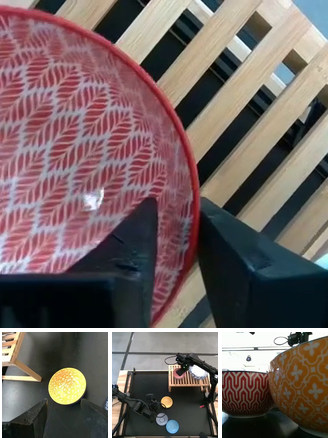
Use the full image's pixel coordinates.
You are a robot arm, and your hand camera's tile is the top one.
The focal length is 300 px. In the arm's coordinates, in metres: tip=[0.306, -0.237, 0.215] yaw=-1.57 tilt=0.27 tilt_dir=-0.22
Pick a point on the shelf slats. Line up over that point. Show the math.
Shelf slats: pixel (291, 119)
Spot straight below the gripper: (169, 190)
Offset right in the image ≈ 0.065 m
Offset up in the image ≈ 0.038 m
Image right, in the arm's axes = (cos(yaw), sin(yaw)) = (cos(-1.57), sin(-1.57)) = (0.001, -1.000)
Image up, in the arm's axes = (-sin(yaw), cos(yaw)) = (1.000, 0.001)
Move = offset right · image right + offset up · image up = 0.065 · (0.001, -1.000) + 0.038 · (1.000, 0.001) = (0.038, -0.065) m
Target = tip + move = (0.306, -0.237) + (0.038, -0.065) = (0.344, -0.302) m
Distance to move = √(0.038² + (-0.065)²) = 0.075 m
Lined up before the move (within 0.02 m)? 0.075 ≥ 0.02, so no
